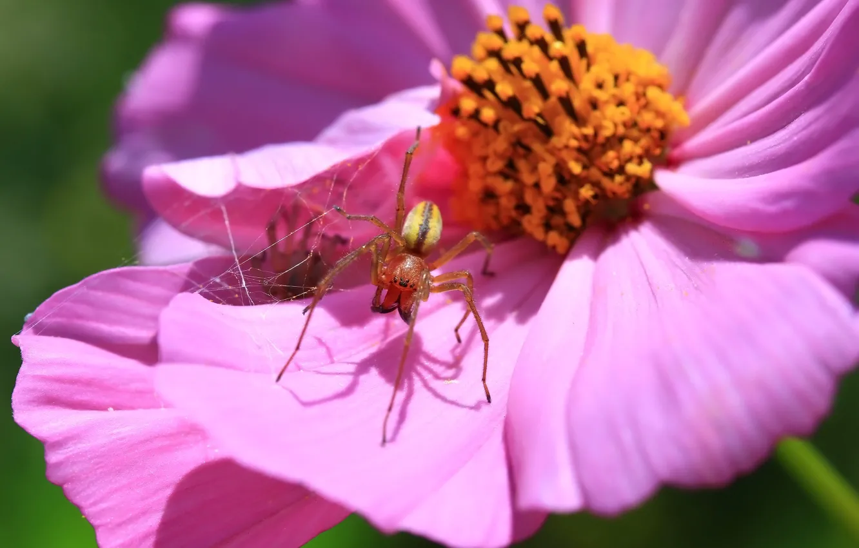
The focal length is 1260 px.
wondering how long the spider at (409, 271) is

0.022m.

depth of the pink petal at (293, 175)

0.081m.

